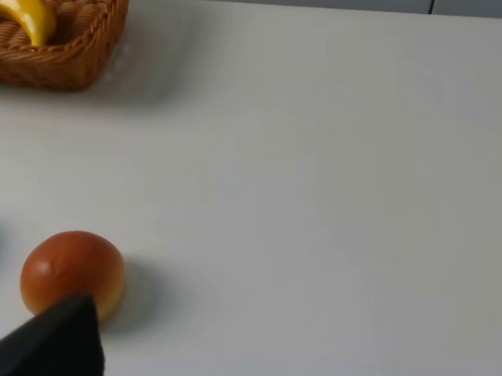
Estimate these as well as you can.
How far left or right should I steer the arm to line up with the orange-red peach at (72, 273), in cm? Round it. Close to 15 cm left.
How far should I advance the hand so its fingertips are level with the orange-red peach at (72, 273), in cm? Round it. The orange-red peach at (72, 273): 21 cm.
